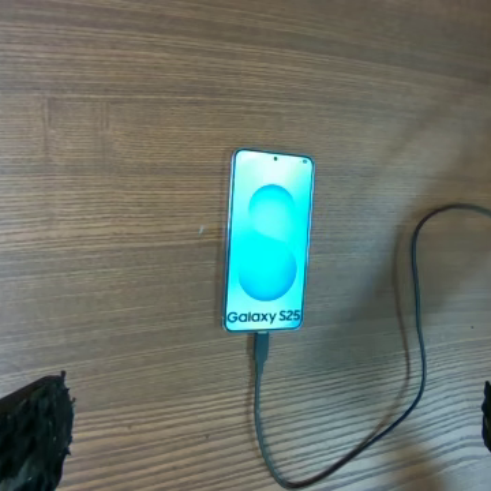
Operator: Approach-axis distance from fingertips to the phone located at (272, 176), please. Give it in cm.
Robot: 27 cm in the pointing direction.
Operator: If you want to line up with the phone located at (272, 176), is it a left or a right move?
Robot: That's left.
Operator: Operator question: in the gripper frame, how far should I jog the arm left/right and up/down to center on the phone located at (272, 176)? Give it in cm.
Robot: It's 1 cm to the left and 3 cm down in the gripper's frame.
